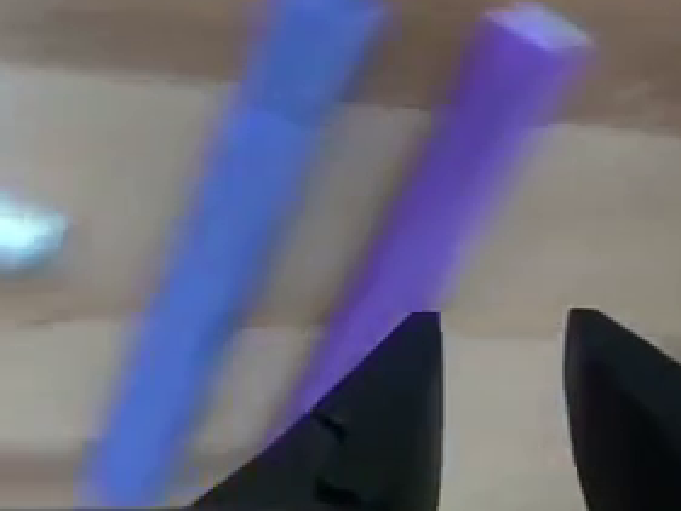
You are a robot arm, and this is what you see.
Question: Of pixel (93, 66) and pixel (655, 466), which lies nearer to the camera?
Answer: pixel (655, 466)

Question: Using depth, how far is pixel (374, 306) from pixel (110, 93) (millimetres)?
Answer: 67

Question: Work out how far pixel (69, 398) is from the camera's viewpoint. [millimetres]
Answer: 181

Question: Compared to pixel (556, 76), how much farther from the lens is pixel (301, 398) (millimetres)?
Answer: 39

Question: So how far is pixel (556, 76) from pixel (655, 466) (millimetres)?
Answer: 95

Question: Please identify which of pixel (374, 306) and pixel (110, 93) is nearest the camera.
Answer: pixel (110, 93)

